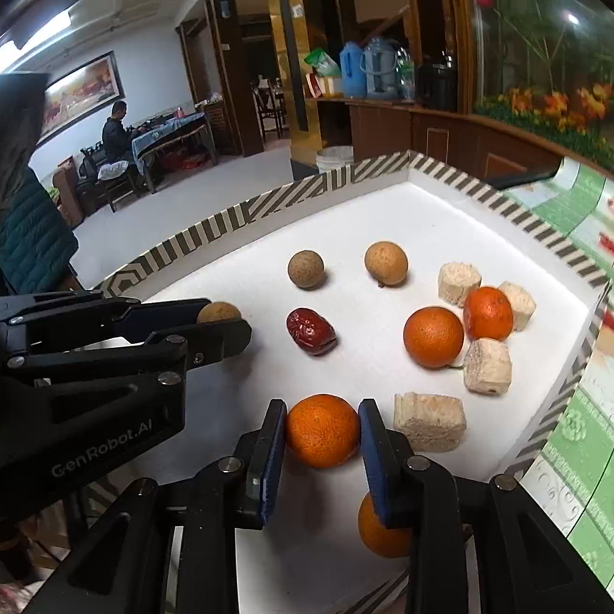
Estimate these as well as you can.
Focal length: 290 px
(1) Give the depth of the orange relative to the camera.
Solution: 0.108 m.
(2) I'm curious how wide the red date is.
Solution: 0.019 m.
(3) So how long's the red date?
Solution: 0.029 m.
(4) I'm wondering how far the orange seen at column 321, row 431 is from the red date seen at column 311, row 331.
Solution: 0.055 m.
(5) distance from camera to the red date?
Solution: 0.147 m.
